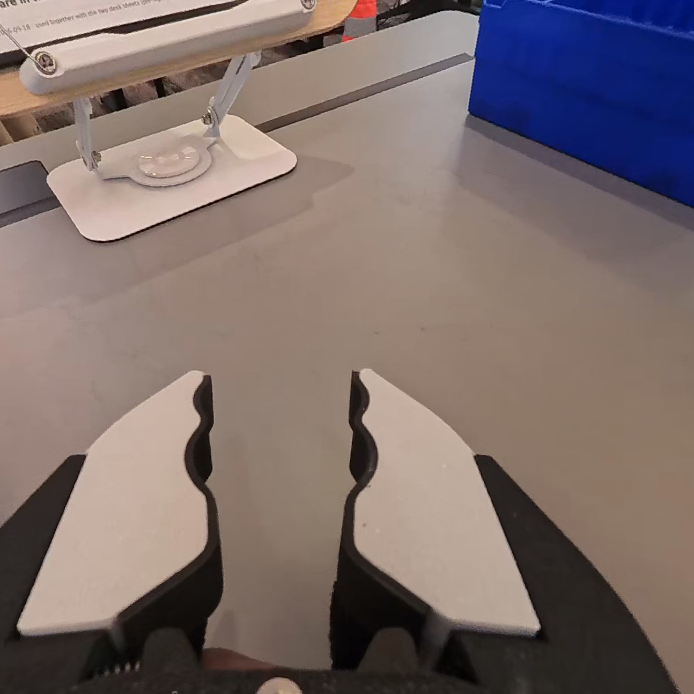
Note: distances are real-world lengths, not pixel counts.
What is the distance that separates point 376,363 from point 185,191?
0.272m

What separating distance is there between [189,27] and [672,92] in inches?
14.04

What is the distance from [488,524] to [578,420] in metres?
0.216

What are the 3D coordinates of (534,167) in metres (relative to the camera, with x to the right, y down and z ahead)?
(0.170, -0.161, 0.467)

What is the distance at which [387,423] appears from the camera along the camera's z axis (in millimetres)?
102

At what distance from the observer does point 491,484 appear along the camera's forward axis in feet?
0.284

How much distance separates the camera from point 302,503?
218 mm

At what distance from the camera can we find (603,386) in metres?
0.283

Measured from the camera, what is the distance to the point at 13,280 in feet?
1.087

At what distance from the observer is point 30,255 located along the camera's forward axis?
35.5 centimetres

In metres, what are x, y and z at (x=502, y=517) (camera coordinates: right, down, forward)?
(0.027, 0.032, 0.079)

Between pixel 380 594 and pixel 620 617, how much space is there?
0.111ft

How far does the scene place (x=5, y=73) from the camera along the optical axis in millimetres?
265

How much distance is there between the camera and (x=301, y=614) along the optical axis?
18.1cm

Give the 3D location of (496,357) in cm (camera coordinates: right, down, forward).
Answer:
(9.3, 1.1, 29.6)

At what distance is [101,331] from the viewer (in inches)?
11.71
